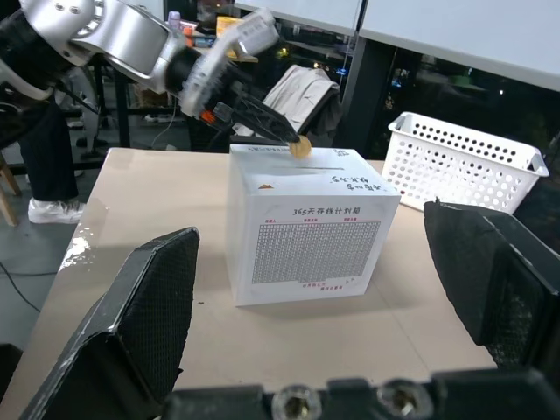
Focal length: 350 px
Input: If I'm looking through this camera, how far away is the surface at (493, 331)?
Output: Roughly 0.070 m.
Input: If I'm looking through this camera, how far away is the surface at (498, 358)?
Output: Roughly 0.069 m.
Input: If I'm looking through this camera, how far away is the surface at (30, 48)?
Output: Roughly 0.275 m.
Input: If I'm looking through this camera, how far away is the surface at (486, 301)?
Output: Roughly 0.070 m.
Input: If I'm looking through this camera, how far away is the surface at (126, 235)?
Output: Roughly 0.452 m.
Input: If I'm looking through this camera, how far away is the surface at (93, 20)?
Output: Roughly 0.277 m.
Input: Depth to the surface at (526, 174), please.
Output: It's 0.533 m away.
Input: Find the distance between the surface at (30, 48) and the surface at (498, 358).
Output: roughly 0.358 m
